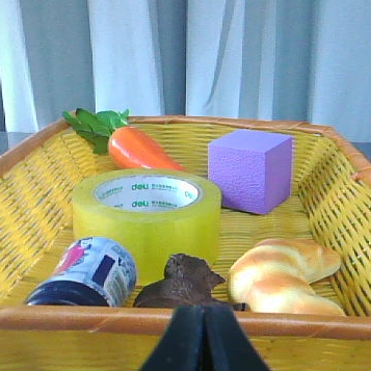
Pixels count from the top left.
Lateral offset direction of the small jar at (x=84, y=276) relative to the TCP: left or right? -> left
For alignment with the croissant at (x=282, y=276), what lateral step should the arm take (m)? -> 0.043 metres to the right
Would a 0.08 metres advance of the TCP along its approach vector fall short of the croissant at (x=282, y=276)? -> yes
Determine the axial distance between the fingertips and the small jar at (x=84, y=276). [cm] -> 14.4 centimetres
